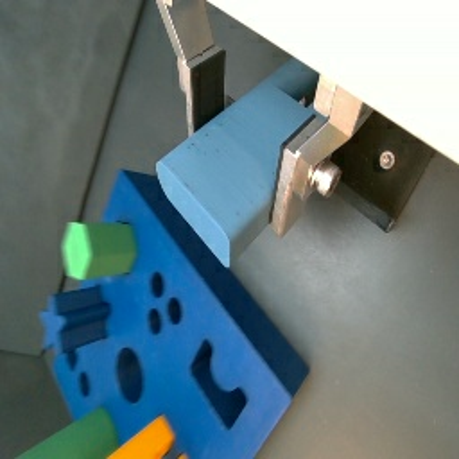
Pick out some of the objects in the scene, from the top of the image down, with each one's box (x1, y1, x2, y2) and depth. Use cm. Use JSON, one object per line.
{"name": "blue shape sorting board", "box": [43, 172, 308, 459], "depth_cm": 25.1}
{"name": "green hexagonal block", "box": [61, 222, 136, 280], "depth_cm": 24.4}
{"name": "dark blue star block", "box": [41, 285, 109, 353], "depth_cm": 26.9}

